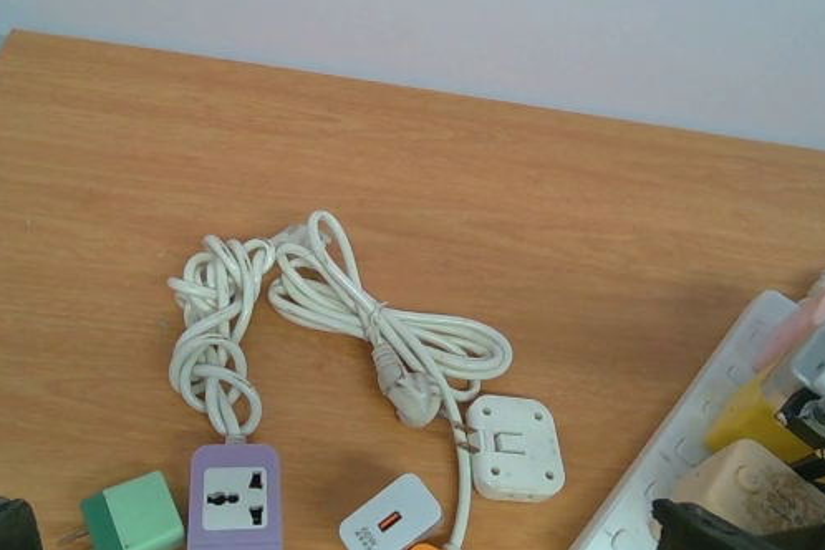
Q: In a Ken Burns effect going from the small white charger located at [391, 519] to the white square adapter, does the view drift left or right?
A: Right.
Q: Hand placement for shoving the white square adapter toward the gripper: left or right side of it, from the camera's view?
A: Right.
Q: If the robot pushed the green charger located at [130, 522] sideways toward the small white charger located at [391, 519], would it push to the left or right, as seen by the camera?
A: Right.
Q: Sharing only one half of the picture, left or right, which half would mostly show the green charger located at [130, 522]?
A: Left.
